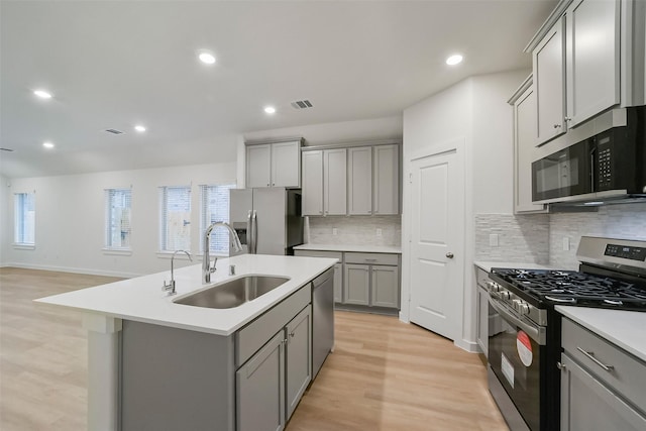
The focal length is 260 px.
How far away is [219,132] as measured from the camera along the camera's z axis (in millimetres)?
4500

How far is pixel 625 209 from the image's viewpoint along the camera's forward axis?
1.66 meters

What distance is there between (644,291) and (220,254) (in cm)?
576

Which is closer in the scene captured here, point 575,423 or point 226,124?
point 575,423

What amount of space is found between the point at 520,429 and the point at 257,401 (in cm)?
152

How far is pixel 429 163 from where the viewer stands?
308cm

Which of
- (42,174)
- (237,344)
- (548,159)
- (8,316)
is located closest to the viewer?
(237,344)

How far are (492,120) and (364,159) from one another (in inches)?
68.9

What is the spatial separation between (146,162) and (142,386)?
600 centimetres

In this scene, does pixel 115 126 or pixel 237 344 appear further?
pixel 115 126

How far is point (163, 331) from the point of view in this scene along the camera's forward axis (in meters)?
1.16

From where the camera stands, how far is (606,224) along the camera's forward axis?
180 centimetres

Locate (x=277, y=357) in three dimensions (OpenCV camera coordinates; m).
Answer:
(-0.26, 0.80, 1.44)

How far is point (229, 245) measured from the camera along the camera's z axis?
4.80m

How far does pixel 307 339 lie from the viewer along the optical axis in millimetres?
1911

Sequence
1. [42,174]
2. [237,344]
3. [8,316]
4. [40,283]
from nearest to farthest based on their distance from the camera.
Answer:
1. [237,344]
2. [8,316]
3. [40,283]
4. [42,174]

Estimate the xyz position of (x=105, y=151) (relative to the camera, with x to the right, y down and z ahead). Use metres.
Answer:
(-4.84, -1.42, 5.71)

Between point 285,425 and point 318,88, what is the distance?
10.2ft

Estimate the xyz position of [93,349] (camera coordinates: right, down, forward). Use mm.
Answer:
(-1118, 653, 1248)

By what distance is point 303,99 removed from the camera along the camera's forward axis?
128 inches

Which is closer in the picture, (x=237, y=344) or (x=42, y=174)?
(x=237, y=344)

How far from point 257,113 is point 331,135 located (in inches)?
48.3

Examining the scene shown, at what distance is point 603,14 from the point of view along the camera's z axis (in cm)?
132
